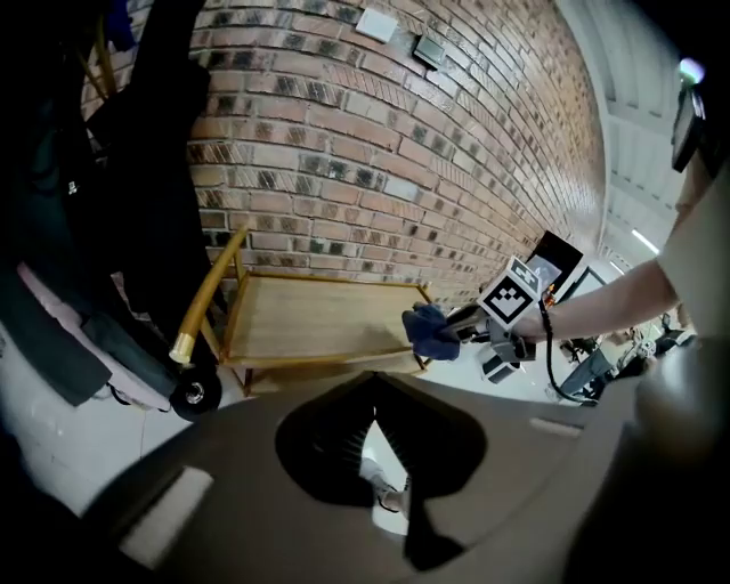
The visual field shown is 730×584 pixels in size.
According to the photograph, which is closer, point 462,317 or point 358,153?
point 462,317

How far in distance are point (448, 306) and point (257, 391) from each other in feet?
3.63

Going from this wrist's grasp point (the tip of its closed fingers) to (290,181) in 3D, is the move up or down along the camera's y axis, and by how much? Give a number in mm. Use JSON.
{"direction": "up", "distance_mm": 334}

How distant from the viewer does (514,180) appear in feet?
1.89

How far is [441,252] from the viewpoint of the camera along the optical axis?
73.7 centimetres

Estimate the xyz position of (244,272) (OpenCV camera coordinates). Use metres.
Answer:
(-0.359, -0.050, 0.438)

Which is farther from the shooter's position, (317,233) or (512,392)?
(512,392)

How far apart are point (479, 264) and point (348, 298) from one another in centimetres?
81.4

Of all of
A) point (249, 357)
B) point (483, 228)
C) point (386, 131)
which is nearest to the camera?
point (249, 357)

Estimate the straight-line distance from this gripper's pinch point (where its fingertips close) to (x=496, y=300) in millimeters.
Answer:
200

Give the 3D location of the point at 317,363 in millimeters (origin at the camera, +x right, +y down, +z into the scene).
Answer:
(-104, 151, 329)

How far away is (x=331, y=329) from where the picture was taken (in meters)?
0.42

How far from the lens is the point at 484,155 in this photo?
469mm

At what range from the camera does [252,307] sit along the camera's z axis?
1.255 ft

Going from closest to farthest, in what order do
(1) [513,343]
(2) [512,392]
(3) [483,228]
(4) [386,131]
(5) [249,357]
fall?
1. (1) [513,343]
2. (5) [249,357]
3. (4) [386,131]
4. (3) [483,228]
5. (2) [512,392]

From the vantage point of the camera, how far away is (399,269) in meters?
0.72

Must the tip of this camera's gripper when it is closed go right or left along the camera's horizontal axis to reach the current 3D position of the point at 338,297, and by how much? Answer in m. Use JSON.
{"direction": "left", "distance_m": 0.100}

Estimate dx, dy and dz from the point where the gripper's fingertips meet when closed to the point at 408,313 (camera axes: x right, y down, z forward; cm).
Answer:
(7.7, -0.3, 24.7)

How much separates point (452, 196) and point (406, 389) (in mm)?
685

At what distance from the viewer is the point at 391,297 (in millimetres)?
602

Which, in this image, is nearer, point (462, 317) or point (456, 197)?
point (462, 317)

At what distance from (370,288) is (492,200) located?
665mm

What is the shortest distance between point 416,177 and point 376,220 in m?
0.19

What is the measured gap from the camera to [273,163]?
34.0 centimetres

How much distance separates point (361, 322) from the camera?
1.531 feet

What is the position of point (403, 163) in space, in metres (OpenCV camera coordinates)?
(0.102, -0.370, 0.437)

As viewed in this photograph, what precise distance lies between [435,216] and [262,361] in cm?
68.6
